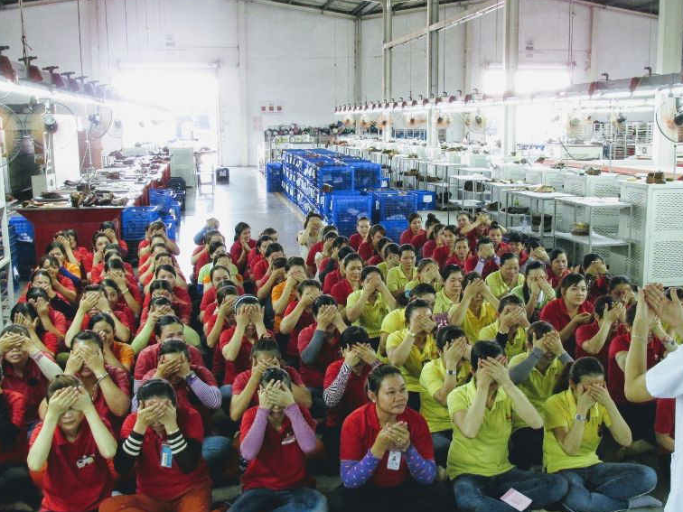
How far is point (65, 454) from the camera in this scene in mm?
3594

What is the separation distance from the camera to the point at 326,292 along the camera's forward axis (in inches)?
263

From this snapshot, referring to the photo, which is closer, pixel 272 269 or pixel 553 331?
pixel 553 331

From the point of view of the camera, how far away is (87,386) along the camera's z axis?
428cm

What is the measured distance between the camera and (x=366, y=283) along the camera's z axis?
5626mm

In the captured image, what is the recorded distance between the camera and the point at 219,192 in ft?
71.8

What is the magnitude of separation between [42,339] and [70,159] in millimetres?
12984

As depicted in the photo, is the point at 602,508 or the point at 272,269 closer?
the point at 602,508

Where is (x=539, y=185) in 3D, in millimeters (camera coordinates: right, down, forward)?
(3287, -1168, 11738)

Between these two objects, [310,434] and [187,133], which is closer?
[310,434]

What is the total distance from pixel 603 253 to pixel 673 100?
92.7 inches

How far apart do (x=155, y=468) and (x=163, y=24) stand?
26646 millimetres

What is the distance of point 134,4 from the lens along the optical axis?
1066 inches

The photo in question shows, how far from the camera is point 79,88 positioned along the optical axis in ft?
32.5

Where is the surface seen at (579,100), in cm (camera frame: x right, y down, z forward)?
(334, -218, 995)

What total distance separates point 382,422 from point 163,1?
27.1 meters

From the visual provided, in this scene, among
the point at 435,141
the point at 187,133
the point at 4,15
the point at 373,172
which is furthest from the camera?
the point at 187,133

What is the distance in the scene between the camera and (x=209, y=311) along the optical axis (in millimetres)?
5943

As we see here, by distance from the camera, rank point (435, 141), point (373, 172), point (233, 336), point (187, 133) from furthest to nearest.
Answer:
point (187, 133)
point (435, 141)
point (373, 172)
point (233, 336)

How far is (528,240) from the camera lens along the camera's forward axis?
865cm

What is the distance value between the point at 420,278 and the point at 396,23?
986 inches

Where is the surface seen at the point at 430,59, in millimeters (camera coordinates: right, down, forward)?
(2411, -5339, 19189)

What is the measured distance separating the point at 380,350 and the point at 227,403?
1.19 meters
